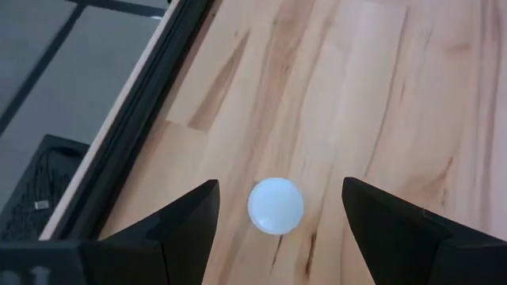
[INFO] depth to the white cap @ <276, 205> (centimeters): 11.6
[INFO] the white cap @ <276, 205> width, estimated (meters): 0.025
